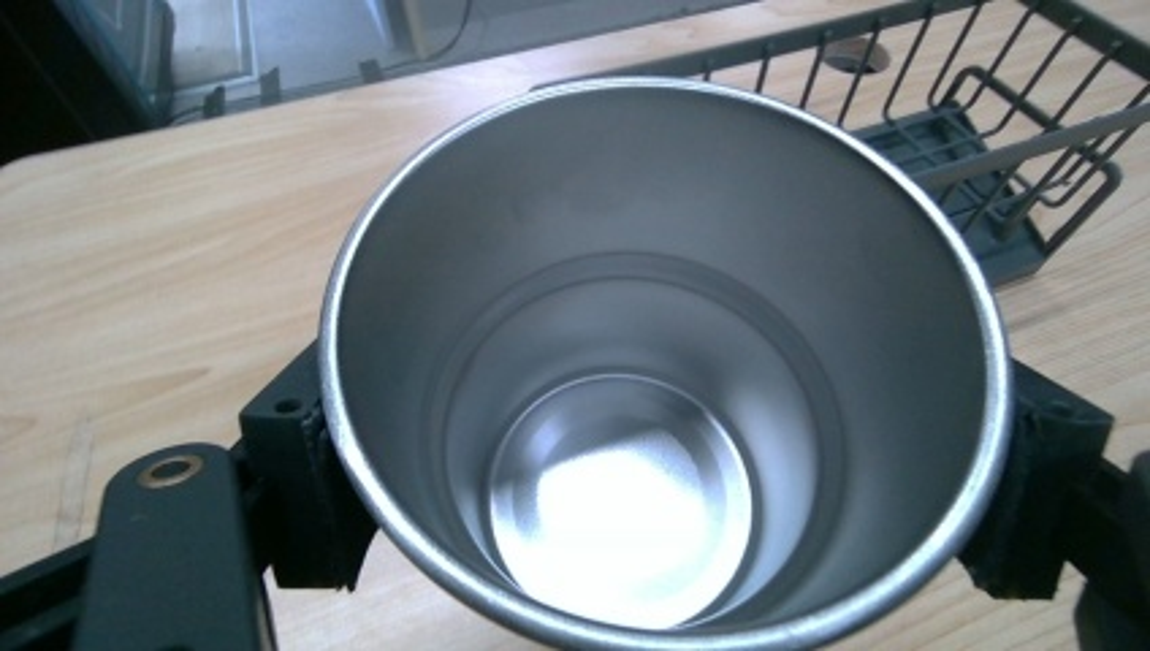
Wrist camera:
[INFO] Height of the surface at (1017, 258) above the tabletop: 15 mm
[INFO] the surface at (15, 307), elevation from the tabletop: 0 mm
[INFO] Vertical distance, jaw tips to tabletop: 133 mm
